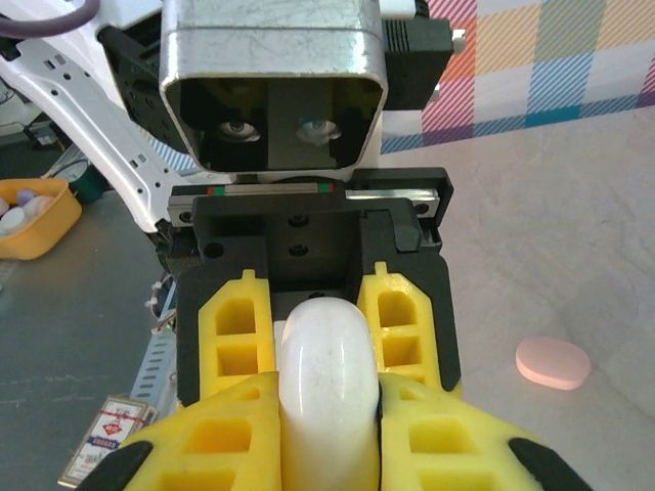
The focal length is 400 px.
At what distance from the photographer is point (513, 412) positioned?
1.186 ft

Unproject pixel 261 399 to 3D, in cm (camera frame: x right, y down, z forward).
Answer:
(-1.2, 3.0, 7.8)

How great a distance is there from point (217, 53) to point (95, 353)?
563 millimetres

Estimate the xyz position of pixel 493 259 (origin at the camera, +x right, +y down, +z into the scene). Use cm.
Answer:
(20.5, 1.5, 48.1)

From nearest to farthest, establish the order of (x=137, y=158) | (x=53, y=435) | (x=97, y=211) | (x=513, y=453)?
(x=513, y=453), (x=137, y=158), (x=53, y=435), (x=97, y=211)

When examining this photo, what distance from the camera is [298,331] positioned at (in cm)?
8.1

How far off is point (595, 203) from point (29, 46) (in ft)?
2.06

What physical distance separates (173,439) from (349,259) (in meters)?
0.08

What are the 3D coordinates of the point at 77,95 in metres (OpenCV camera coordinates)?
(-0.222, -0.137, 0.360)

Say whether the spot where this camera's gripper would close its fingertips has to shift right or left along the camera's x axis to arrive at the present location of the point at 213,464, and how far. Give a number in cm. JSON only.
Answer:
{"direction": "left", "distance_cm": 1.7}

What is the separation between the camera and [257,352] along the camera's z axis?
104 mm

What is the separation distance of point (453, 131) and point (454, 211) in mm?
235

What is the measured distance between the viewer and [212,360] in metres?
0.10

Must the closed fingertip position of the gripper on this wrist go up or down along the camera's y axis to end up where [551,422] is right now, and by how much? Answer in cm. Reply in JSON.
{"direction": "down", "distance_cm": 11.9}

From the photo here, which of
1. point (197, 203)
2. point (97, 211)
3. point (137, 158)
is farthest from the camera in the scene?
point (97, 211)

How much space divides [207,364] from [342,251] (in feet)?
0.18

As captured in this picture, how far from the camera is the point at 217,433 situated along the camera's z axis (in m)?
0.07

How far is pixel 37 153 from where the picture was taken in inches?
41.86

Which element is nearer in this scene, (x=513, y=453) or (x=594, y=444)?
(x=513, y=453)

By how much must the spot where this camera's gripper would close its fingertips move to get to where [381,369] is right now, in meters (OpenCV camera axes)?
(0.014, -0.003, 0.012)

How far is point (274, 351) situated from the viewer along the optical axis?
106 mm

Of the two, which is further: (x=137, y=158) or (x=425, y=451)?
(x=137, y=158)

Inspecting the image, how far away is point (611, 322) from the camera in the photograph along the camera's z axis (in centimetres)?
39.6

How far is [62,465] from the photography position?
0.43 meters

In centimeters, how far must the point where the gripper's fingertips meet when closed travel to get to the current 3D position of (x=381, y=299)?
3.2

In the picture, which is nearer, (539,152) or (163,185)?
(163,185)

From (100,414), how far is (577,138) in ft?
2.39
